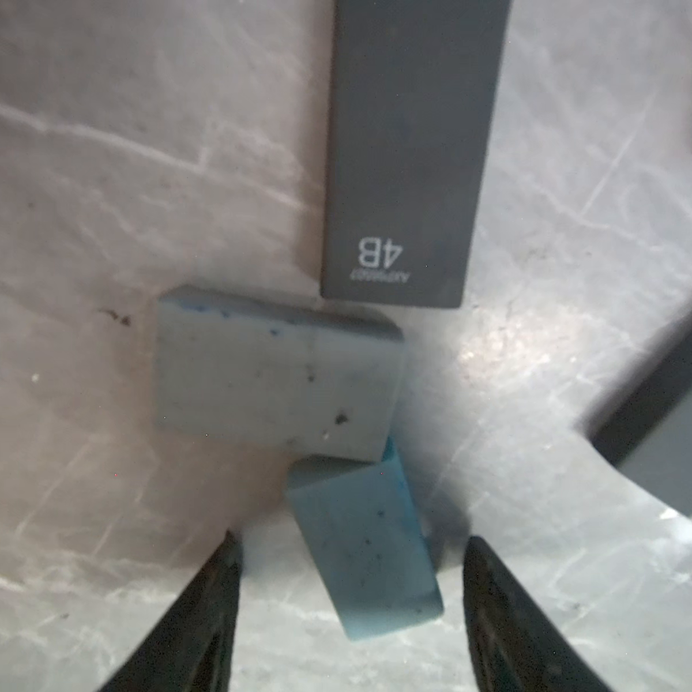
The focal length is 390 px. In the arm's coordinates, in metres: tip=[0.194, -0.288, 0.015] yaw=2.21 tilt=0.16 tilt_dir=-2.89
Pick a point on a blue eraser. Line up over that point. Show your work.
Blue eraser: at (365, 556)
Where the gripper would land: (355, 559)
Gap right in the picture ≈ 0.002 m
Gap up in the picture ≈ 0.008 m
Picture right, in the arm's axes = (cos(yaw), sin(yaw)) = (cos(2.21), sin(2.21)) = (-0.597, 0.803)
Picture up, in the arm's axes = (-sin(yaw), cos(yaw)) = (-0.803, -0.597)
Move = gap right × picture right + gap up × picture up = 0.002 × (-0.597, 0.803) + 0.008 × (-0.803, -0.597) = (-0.008, -0.003) m
New position = tip + move = (0.194, -0.288) + (-0.008, -0.003) = (0.186, -0.291) m
Length of the move = √((-0.008)² + (-0.003)²) = 0.009 m
Lined up before moving (within 0.02 m)? 0.009 < 0.02, so yes
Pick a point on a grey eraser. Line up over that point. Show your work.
Grey eraser: at (274, 376)
Where the gripper would land: (355, 559)
Gap right in the picture ≈ -0.015 m
Gap up in the picture ≈ 0.050 m
Picture right, in the arm's axes = (cos(yaw), sin(yaw)) = (cos(2.21), sin(2.21)) = (-0.597, 0.803)
Picture up, in the arm's axes = (-sin(yaw), cos(yaw)) = (-0.803, -0.597)
Move = gap right × picture right + gap up × picture up = -0.015 × (-0.597, 0.803) + 0.050 × (-0.803, -0.597) = (-0.031, -0.042) m
New position = tip + move = (0.194, -0.288) + (-0.031, -0.042) = (0.163, -0.330) m
Length of the move = √((-0.031)² + (-0.042)²) = 0.052 m
Lined up before moving (within 0.02 m)? 0.052 ≥ 0.02, so no
